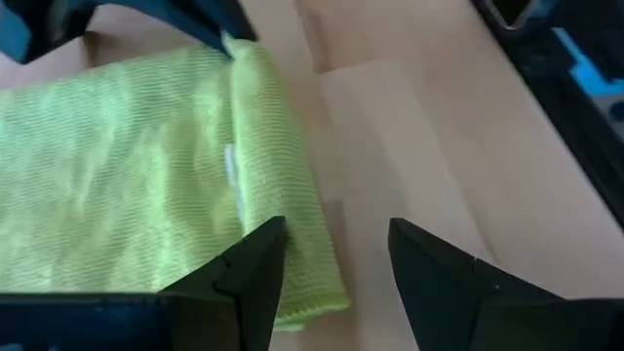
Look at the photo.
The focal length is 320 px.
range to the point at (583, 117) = 14.1 cm
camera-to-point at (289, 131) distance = 12.8 cm
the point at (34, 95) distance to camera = 16.6 cm
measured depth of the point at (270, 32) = 18.4 cm
